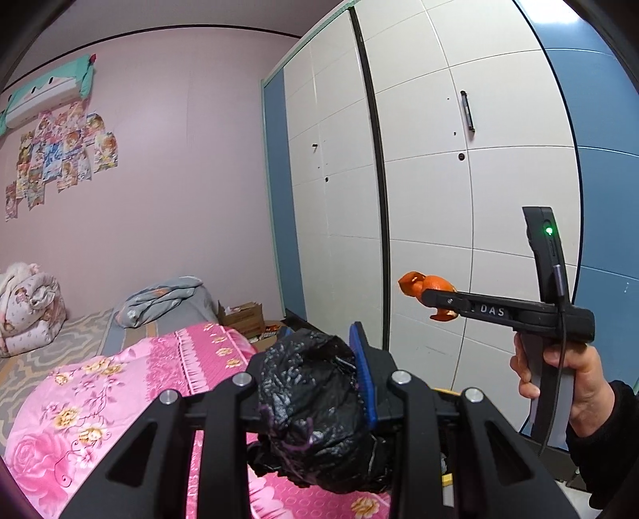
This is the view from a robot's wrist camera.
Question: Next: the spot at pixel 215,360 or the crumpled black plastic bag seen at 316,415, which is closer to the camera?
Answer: crumpled black plastic bag seen at 316,415

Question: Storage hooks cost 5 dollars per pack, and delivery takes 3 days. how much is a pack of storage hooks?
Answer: A pack of storage hooks costs 5 dollars.

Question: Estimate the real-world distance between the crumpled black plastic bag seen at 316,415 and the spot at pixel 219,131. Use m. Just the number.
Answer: 2.0

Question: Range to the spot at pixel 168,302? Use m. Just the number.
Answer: 1.2

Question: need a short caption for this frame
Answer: Gripper holding a black plastic bag in a bedroom

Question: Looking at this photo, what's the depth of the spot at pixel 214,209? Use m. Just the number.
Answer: 1.6

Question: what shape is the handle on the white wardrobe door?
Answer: It's a short, straight, narrow bar.

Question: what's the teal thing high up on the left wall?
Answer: It looks like a wall-mounted air conditioner with a teal fabric cover.

